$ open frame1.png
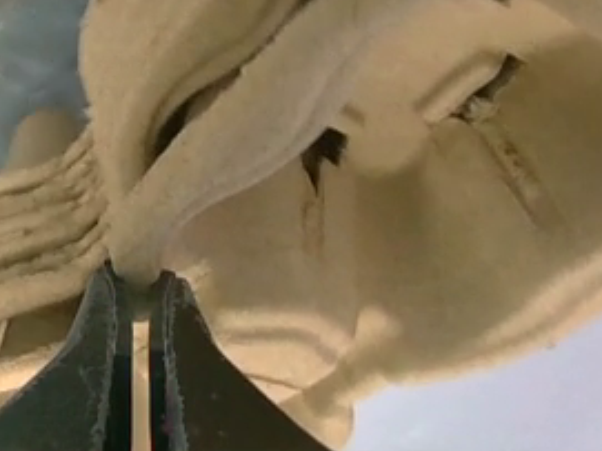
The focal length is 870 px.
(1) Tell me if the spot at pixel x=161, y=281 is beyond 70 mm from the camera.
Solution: Yes.
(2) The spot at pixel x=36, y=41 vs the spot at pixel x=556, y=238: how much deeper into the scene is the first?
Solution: About 70 mm.
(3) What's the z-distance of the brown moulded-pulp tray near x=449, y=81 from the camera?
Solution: About 167 mm.
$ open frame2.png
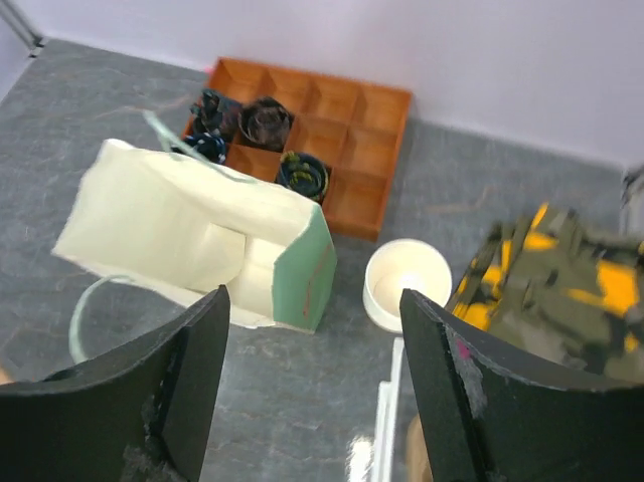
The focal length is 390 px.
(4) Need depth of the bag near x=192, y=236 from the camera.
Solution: About 562 mm.
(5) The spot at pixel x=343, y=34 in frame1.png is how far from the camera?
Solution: About 111 mm.
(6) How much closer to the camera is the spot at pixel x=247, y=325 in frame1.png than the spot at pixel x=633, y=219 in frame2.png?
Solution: 463 mm.
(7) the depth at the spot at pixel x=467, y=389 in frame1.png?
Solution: About 414 mm.
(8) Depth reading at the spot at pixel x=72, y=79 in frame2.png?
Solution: About 753 mm.
